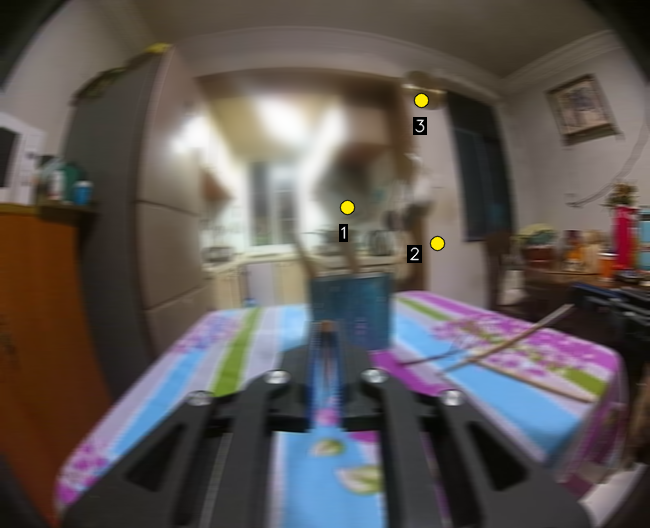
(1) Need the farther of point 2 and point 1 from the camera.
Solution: Point 1.
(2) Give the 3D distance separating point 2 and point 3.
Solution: 107cm.
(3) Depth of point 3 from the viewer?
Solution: 143cm.
